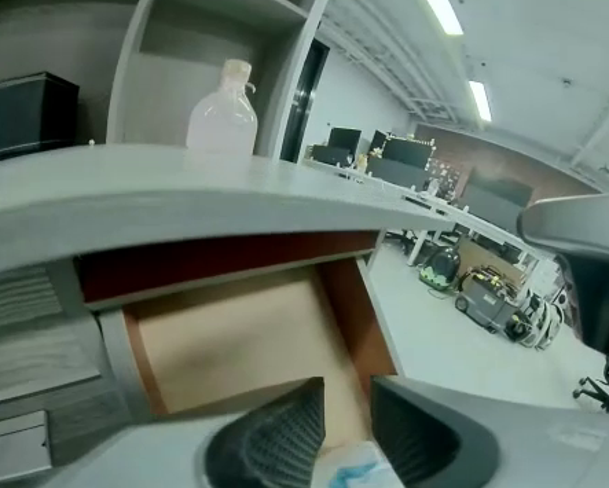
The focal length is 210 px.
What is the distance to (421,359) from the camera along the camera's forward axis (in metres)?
0.909

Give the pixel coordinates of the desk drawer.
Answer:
(241, 342)

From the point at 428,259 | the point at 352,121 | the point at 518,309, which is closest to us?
the point at 518,309

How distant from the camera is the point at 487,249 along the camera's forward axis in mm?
1560

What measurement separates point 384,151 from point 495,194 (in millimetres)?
1354

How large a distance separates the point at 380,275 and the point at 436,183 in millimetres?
1192

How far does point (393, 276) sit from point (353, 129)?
215.3cm

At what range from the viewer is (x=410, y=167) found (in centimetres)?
202.9

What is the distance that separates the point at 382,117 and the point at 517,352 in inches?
181.65

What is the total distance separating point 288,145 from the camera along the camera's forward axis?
10.822 feet

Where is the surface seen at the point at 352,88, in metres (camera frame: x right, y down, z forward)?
(0.745, -2.817, 3.322)

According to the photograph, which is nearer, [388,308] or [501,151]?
[388,308]

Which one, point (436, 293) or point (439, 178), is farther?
point (439, 178)

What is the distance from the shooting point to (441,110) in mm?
3569

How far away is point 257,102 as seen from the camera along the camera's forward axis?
0.418 m

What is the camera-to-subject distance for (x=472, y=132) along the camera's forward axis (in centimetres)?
344.7

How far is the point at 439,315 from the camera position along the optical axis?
1297 millimetres

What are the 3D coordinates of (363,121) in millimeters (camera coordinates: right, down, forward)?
(1062, -2426, 3759)
